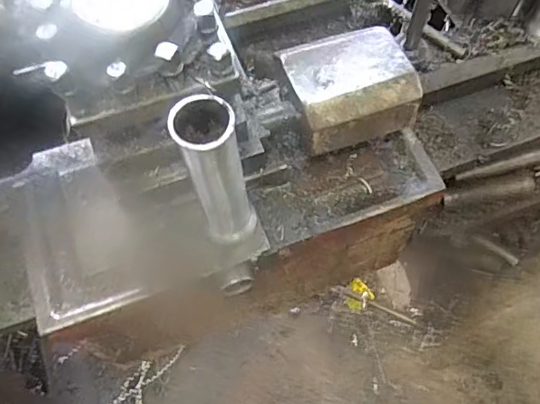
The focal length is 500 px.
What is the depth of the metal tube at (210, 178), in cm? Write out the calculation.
Endpoints: (190, 95), (247, 237)
Actual size: about 14.5 cm
Size in the image = sqrt((247 - 190)^2 + (237 - 95)^2) = 153 px
Distance = focal length * actual size / size in the image = 500 * 14.5 / 153 = 47.4 cm
